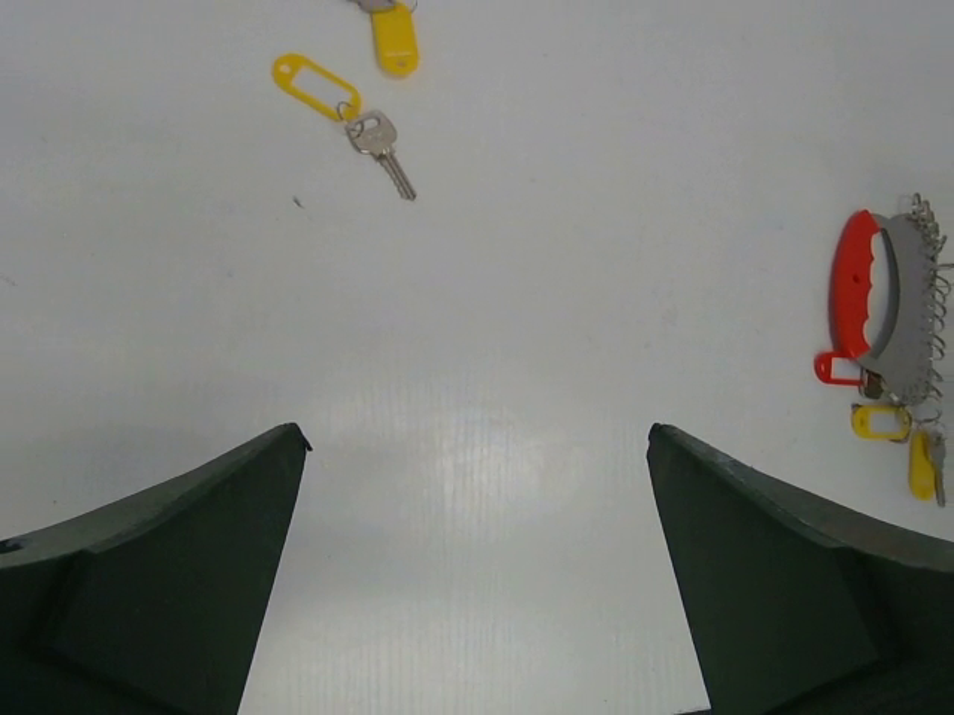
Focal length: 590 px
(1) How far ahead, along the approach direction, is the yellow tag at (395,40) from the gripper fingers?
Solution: 26.2 cm or so.
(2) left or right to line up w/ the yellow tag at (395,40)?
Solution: That's left.
